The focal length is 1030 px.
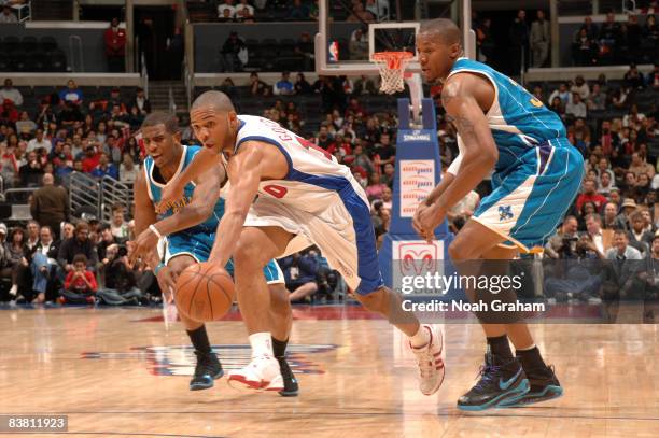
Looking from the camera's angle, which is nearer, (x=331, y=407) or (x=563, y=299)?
(x=331, y=407)

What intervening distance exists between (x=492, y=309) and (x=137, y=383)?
92.8 inches

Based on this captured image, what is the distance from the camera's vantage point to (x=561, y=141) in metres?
5.34

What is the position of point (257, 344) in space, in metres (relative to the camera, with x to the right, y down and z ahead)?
(-0.35, 0.61, 5.04)

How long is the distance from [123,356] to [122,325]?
322 centimetres

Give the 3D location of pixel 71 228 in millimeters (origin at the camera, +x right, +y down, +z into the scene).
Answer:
(-3703, 139, 14820)

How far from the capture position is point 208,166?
5730mm

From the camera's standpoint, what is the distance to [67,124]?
2086 cm

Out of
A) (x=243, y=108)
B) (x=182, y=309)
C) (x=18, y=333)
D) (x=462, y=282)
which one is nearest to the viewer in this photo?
(x=182, y=309)

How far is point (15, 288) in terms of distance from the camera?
48.5 feet

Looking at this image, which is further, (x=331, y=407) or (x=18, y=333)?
(x=18, y=333)

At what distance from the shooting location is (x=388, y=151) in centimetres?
1803

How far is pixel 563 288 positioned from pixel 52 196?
27.0ft

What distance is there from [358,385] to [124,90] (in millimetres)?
18383

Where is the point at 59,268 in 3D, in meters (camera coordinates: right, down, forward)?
(-3.82, 0.70, 14.62)

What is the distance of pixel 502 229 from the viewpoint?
514cm

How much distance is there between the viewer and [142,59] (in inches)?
942

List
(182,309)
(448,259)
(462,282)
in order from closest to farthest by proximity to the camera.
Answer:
1. (182,309)
2. (462,282)
3. (448,259)

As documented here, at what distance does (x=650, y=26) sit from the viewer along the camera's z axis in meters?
22.6

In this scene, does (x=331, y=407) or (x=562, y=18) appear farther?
(x=562, y=18)

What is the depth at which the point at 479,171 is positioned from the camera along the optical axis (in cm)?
482

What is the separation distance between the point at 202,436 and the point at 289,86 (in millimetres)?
18274

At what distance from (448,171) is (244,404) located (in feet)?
5.40
